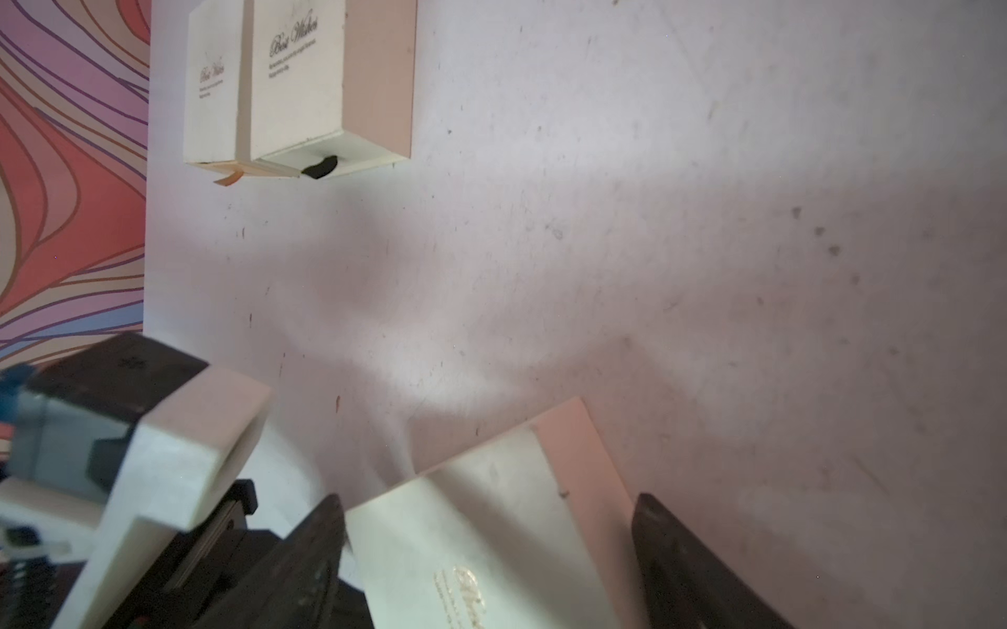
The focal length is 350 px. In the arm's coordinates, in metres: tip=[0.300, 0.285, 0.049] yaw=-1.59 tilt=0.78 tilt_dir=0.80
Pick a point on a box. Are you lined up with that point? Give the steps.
Box: at (333, 55)
Going straight down, the gripper lands at: (494, 511)
Error right in the picture ≈ -0.077 m
Error up in the picture ≈ 0.150 m
Picture right, in the arm's axes = (cos(yaw), sin(yaw)) = (cos(-1.59), sin(-1.59)) = (-0.019, -1.000)
Picture up, in the arm's axes = (-sin(yaw), cos(yaw)) = (1.000, -0.019)
Move = error right × picture right + error up × picture up = -0.077 × (-0.019, -1.000) + 0.150 × (1.000, -0.019) = (0.151, 0.074) m
New position = tip + move = (0.300, 0.285) + (0.151, 0.074) = (0.451, 0.359) m
Length of the move = √(0.151² + 0.074²) = 0.168 m
Lined up (within 0.02 m)? 0.168 ≥ 0.02, so no
